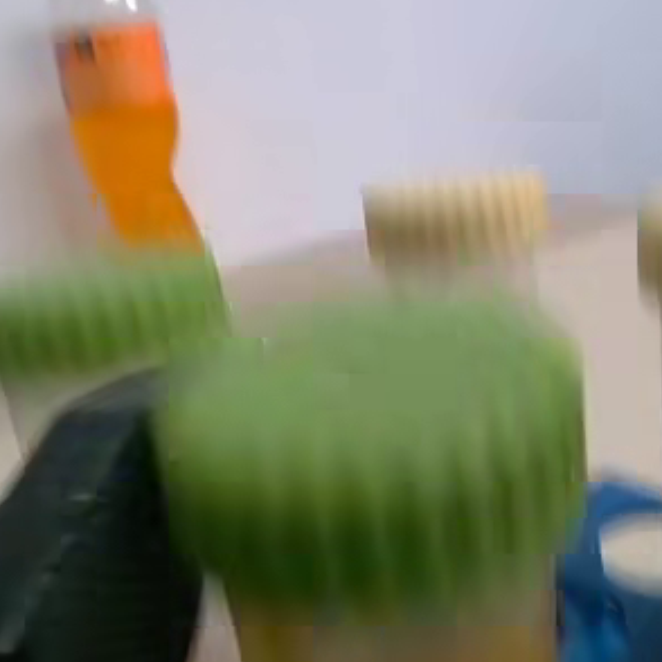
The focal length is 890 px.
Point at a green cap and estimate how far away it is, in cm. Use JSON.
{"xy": [379, 458], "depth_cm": 6.6}
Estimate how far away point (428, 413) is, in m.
0.07
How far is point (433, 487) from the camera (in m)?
0.07
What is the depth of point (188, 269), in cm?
11.7
